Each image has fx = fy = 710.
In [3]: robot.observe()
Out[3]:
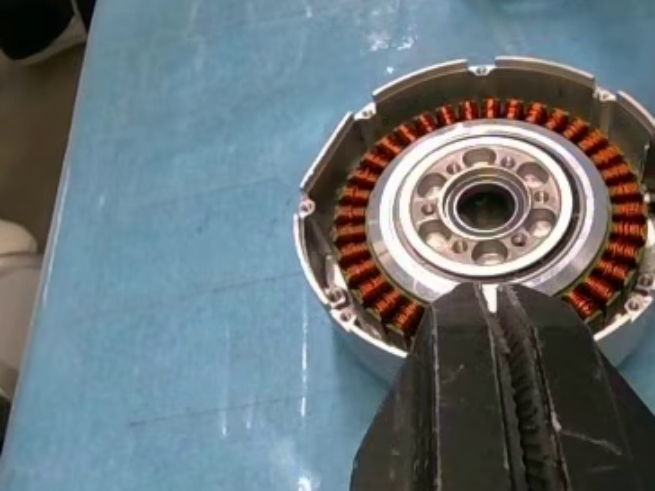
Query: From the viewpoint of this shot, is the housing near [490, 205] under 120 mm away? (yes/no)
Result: no
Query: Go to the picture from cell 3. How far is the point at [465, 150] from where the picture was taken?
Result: around 178 mm
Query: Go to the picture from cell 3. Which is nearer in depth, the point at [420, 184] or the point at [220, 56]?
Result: the point at [420, 184]
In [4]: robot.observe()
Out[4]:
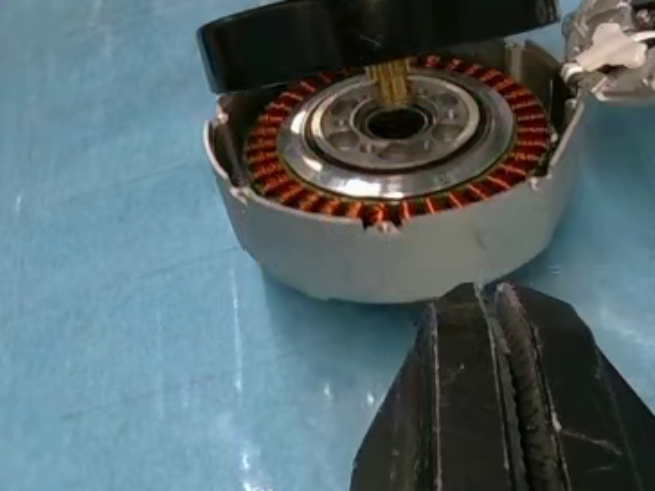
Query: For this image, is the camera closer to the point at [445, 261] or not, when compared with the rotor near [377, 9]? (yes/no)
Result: no
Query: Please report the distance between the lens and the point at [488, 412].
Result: around 65 mm
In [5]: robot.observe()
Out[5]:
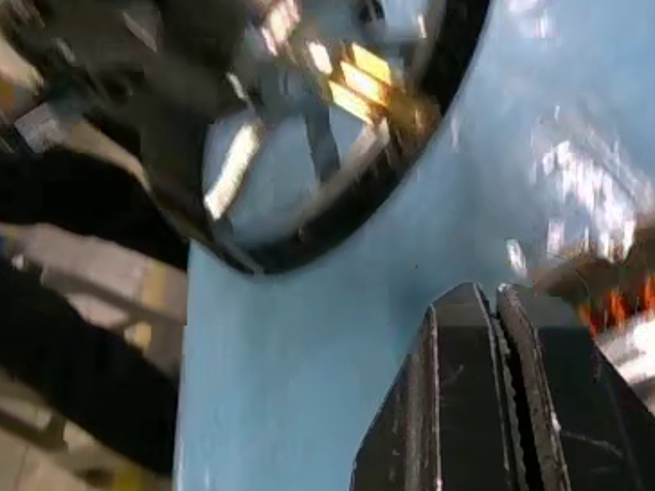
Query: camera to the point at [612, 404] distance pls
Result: around 65 mm
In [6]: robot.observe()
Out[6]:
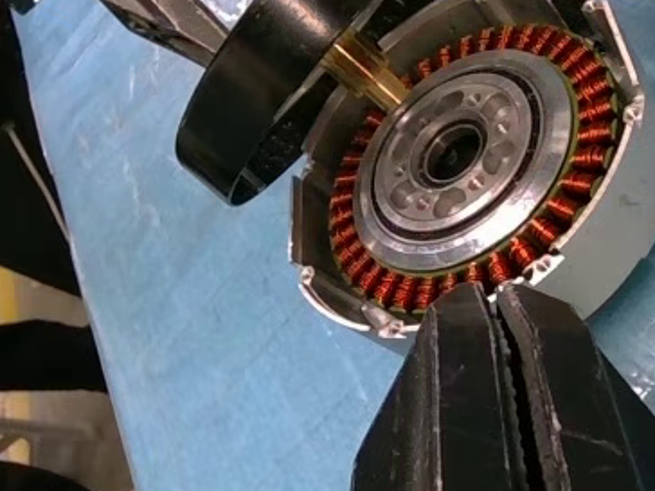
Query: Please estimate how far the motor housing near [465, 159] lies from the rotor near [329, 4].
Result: around 53 mm
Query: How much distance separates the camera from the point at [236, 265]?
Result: around 237 mm
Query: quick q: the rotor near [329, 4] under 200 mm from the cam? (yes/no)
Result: yes
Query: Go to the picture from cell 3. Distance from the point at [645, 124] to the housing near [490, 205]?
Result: around 43 mm
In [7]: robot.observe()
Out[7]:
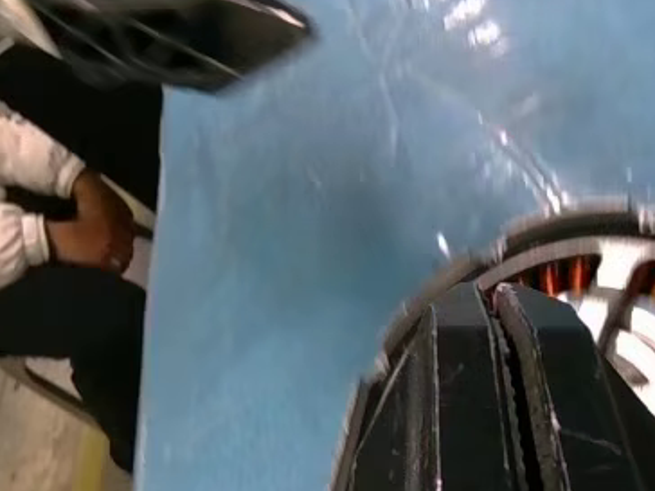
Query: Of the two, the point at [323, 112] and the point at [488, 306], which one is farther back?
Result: the point at [323, 112]
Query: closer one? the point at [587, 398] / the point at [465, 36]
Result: the point at [587, 398]
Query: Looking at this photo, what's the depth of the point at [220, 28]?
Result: around 138 mm
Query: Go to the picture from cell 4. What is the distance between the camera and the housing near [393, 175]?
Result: around 157 mm
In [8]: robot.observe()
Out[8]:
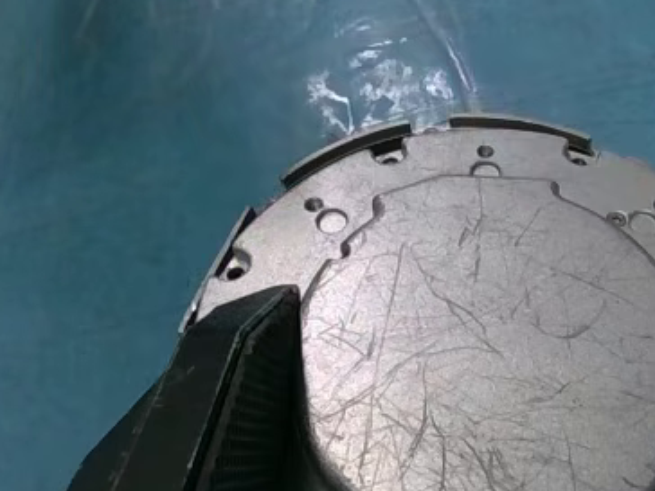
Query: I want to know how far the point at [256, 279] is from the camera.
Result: around 106 mm
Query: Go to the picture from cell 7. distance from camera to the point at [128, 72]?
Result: around 164 mm
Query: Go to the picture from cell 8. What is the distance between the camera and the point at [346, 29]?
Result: around 206 mm
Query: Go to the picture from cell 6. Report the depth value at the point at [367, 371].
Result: around 181 mm
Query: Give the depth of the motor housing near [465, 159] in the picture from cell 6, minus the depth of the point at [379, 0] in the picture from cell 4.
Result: 32 mm
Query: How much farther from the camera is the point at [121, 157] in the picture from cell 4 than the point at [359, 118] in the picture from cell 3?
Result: 40 mm
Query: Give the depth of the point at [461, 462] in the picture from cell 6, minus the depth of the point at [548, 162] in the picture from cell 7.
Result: -135 mm
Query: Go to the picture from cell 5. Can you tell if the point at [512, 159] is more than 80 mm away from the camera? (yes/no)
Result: yes
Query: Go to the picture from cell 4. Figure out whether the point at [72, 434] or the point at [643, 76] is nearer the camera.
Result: the point at [643, 76]
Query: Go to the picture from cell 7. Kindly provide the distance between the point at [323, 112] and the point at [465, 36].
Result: around 64 mm
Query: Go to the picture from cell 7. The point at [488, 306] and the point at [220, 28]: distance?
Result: around 81 mm
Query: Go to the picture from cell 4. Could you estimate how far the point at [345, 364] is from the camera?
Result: around 176 mm
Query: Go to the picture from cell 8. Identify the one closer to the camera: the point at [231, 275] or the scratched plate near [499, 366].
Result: the scratched plate near [499, 366]
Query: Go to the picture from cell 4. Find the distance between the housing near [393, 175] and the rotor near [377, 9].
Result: around 42 mm
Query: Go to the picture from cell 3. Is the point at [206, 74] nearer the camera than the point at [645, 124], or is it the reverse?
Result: the point at [645, 124]
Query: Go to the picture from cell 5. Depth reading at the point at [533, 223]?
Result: around 175 mm
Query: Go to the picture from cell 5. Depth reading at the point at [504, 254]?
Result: around 176 mm
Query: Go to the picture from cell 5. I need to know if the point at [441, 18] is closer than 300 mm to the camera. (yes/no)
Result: yes
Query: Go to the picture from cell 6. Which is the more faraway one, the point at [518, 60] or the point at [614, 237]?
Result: the point at [518, 60]
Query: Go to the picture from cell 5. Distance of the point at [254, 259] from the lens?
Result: around 126 mm
